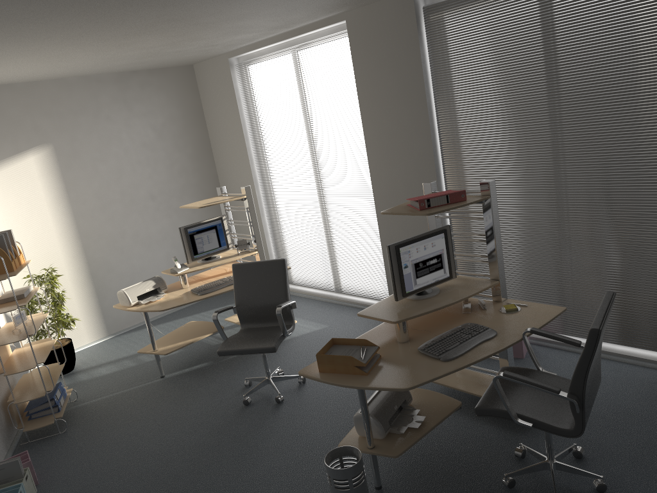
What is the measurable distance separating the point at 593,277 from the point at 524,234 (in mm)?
623

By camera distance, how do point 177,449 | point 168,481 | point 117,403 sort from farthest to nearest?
point 117,403
point 177,449
point 168,481

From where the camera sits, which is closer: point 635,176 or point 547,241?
point 635,176

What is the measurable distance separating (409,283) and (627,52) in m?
2.07

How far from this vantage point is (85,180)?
21.3 ft

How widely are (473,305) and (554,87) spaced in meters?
1.69

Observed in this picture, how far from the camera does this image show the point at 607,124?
154 inches

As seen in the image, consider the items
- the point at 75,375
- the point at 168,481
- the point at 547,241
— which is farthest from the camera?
the point at 75,375

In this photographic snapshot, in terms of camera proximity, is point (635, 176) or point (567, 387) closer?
point (567, 387)

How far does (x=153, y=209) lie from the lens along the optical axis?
278 inches

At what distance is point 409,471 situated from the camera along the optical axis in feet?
11.4

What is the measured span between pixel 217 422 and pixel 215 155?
4100mm

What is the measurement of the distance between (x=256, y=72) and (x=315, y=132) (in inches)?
43.8

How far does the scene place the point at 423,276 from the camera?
12.2 ft

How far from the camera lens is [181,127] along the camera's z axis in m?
7.25

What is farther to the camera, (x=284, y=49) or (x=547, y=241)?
(x=284, y=49)

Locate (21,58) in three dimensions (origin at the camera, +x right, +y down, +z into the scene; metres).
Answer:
(-2.46, -1.50, 4.56)

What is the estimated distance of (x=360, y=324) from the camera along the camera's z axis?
583cm

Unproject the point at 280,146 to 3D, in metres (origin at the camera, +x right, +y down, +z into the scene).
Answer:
(-0.55, -1.16, 6.59)

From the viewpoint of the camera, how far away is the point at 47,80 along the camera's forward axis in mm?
6156

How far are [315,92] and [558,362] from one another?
3603 mm

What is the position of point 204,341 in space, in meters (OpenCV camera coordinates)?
(-1.33, 1.02, 6.15)

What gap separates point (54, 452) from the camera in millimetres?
4424
